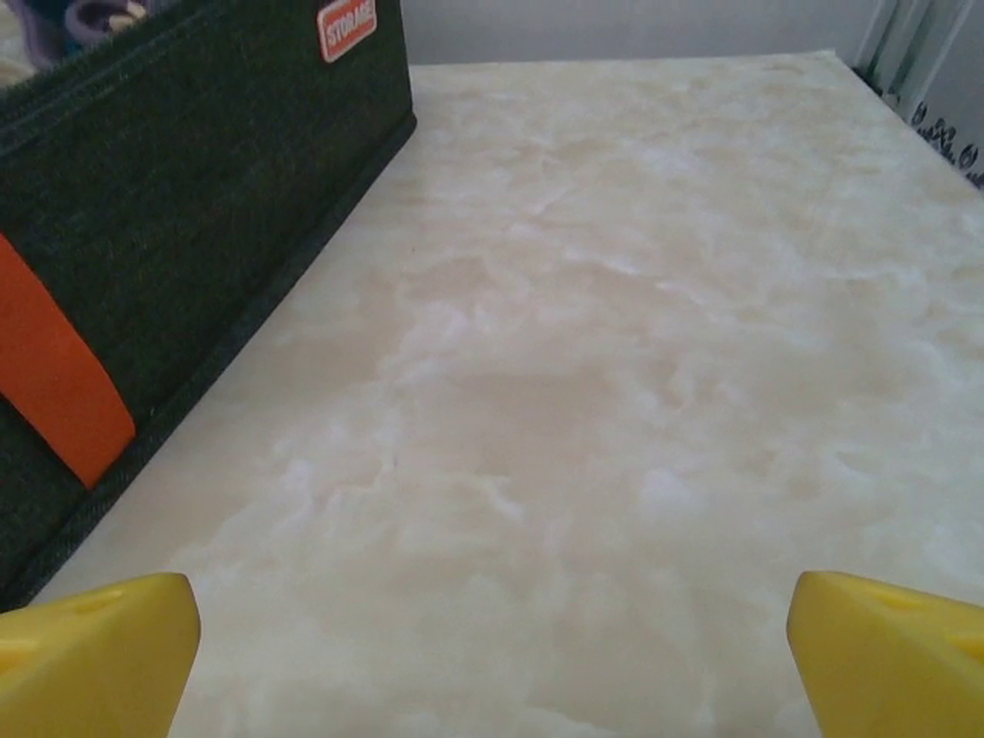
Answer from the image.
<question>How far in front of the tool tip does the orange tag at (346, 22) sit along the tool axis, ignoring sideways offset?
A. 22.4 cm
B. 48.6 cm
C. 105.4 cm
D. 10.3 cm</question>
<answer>A. 22.4 cm</answer>
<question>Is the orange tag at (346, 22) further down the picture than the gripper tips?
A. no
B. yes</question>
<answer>A. no</answer>
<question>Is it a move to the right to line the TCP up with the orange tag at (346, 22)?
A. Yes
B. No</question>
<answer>B. No</answer>
